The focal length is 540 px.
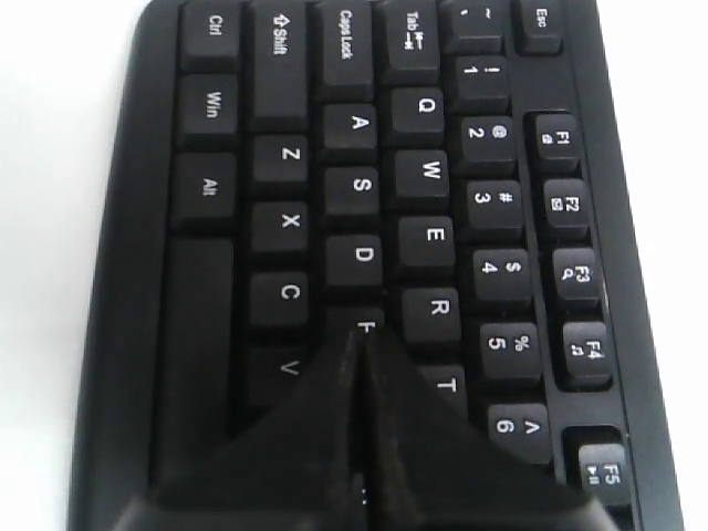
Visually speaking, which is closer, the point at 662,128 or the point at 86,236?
the point at 86,236

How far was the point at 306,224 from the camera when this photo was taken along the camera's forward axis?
142 mm

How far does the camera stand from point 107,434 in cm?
13.1

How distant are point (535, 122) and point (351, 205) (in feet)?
0.185

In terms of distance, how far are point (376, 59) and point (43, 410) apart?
13.1 centimetres

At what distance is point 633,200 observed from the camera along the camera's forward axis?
172 millimetres

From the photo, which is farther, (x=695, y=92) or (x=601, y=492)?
(x=695, y=92)

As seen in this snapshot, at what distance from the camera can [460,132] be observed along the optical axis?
0.149 metres

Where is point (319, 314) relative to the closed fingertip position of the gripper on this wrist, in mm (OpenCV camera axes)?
(-10, -16, 17)

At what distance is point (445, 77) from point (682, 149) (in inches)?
3.34

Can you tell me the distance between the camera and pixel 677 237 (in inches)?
6.70

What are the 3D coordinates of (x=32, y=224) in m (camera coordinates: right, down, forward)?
(-0.091, -0.005, 0.157)

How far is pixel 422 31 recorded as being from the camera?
0.157m

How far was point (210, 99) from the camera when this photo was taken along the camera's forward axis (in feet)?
0.494

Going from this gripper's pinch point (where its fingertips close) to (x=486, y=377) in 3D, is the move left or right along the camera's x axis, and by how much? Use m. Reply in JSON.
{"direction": "right", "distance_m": 0.031}

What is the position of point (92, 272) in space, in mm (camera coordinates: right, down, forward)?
(-73, 8, 154)

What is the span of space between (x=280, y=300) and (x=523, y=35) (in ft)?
0.337

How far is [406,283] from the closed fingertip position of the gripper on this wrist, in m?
0.033

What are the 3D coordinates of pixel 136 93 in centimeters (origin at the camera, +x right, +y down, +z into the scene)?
(-6.1, -4.2, 15.5)

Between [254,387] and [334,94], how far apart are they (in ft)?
0.266

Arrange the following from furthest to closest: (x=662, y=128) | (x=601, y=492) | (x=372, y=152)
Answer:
(x=662, y=128)
(x=372, y=152)
(x=601, y=492)

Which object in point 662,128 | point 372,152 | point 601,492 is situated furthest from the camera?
point 662,128

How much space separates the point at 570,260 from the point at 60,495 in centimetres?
14.3

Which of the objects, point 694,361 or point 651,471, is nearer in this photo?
point 651,471

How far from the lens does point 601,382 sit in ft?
0.444

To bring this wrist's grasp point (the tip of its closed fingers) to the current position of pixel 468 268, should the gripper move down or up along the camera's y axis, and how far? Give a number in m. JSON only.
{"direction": "up", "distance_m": 0.027}

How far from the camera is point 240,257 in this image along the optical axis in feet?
0.462
